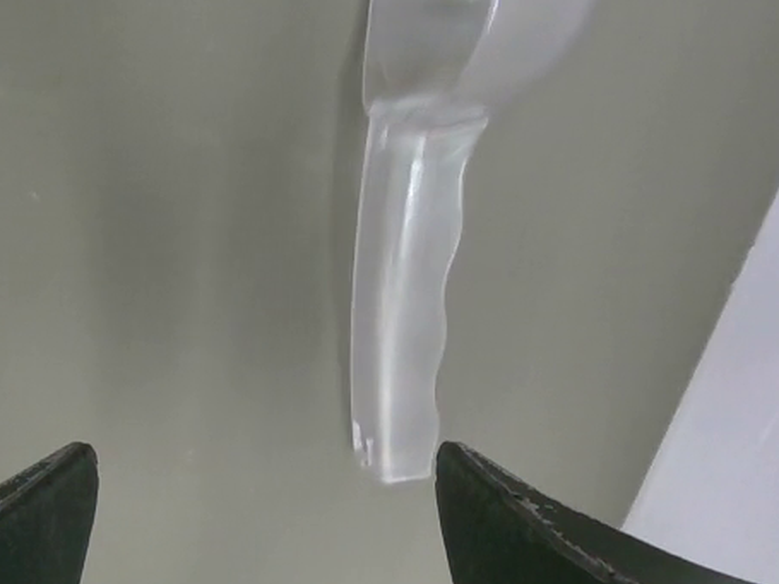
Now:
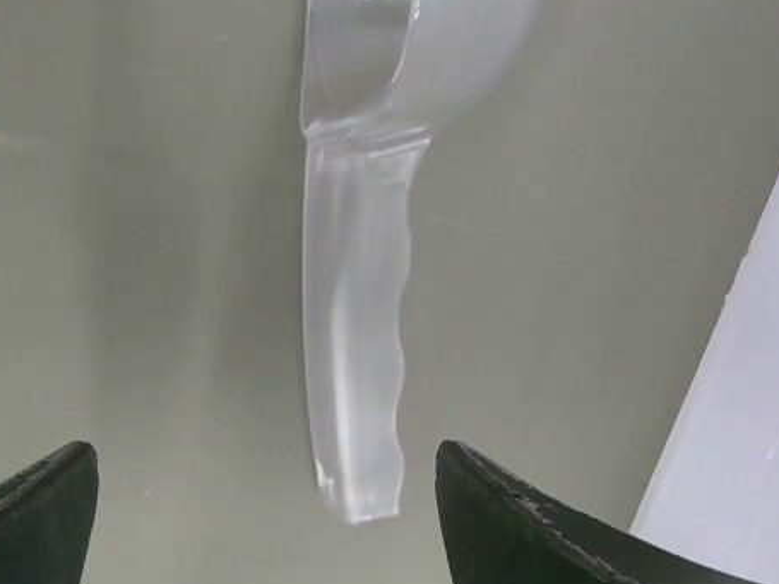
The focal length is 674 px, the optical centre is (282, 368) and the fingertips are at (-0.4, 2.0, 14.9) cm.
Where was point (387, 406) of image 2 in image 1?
[428, 375]
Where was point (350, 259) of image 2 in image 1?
[405, 234]
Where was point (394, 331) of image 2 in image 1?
[440, 305]
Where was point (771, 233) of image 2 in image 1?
[776, 227]
